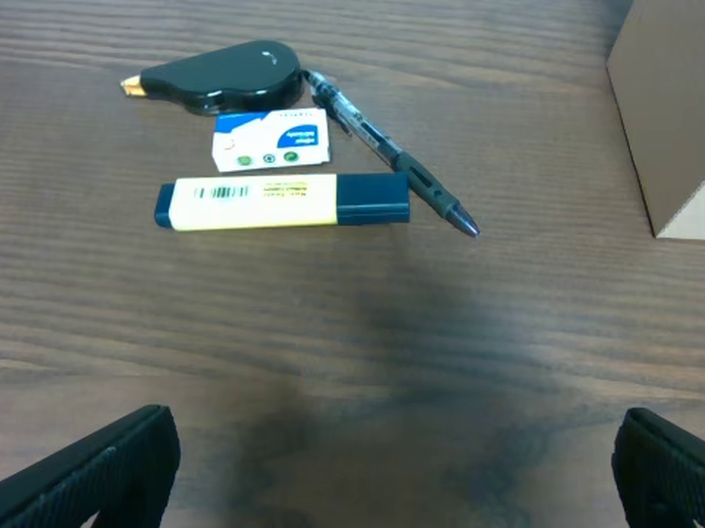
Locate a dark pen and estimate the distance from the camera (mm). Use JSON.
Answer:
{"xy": [389, 147], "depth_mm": 242}

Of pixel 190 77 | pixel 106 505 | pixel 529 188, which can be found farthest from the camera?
pixel 190 77

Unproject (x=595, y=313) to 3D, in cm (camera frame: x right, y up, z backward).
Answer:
(10.6, -2.1, -19.9)

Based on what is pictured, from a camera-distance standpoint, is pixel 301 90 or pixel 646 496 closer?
pixel 646 496

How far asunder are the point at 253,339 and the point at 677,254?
0.198 meters

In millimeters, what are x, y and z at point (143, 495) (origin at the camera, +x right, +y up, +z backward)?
(-37, -41, -87)

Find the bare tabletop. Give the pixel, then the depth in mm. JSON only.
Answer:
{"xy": [359, 338], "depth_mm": 199}

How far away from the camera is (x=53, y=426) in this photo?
0.188 m

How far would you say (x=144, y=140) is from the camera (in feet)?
0.861

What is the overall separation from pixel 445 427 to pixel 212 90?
0.204 metres

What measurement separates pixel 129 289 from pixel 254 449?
92 millimetres

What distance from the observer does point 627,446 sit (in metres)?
0.087

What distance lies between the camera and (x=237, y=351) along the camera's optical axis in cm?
19.9

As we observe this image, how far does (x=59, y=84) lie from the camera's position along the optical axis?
0.288m

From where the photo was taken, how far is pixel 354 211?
0.216 metres

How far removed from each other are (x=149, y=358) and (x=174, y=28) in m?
0.223

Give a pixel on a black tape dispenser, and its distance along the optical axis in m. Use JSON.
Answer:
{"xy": [226, 74], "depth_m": 0.262}

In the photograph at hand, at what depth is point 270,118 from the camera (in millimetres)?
244

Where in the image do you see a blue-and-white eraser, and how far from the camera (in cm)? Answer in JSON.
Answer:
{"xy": [268, 140], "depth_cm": 23.7}

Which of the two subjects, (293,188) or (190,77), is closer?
(293,188)

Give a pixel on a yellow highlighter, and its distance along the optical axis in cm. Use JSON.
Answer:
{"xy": [279, 201], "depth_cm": 21.9}

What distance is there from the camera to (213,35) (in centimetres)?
30.8
